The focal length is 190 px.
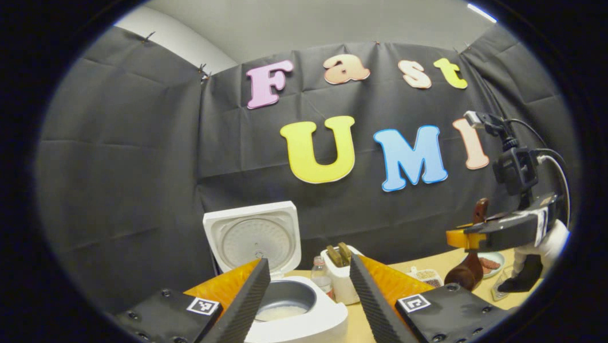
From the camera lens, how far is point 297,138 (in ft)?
2.892

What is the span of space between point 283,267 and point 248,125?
2.622 feet

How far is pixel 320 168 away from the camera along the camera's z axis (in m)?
0.847

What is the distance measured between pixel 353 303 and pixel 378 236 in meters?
0.407

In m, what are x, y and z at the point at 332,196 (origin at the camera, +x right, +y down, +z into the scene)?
(0.132, 0.131, 0.834)

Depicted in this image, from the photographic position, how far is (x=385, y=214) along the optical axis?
78.0cm

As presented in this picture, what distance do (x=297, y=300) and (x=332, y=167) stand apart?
649mm

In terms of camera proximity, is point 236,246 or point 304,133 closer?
point 236,246

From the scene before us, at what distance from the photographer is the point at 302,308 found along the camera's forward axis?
449 millimetres

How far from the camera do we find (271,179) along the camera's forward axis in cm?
88.6

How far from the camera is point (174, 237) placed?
2.205 ft

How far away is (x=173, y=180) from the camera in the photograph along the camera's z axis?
2.501 feet

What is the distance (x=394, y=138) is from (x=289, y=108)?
55.9 cm

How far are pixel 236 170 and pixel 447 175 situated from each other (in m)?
1.095

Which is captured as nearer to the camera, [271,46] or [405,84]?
[405,84]

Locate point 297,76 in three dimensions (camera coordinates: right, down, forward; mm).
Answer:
(-37, -627, 934)

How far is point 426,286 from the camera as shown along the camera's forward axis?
0.071 meters

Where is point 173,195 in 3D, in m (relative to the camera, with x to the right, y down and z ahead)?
(-0.658, 0.129, 0.742)

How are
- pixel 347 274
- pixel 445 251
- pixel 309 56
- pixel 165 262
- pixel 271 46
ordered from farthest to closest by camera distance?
pixel 271 46 > pixel 309 56 > pixel 445 251 > pixel 165 262 > pixel 347 274

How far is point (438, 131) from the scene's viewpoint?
74.1 centimetres

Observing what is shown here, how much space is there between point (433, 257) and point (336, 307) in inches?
24.40

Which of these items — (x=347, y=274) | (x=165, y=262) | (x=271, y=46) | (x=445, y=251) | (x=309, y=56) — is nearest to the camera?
(x=347, y=274)

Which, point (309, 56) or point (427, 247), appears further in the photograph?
point (309, 56)
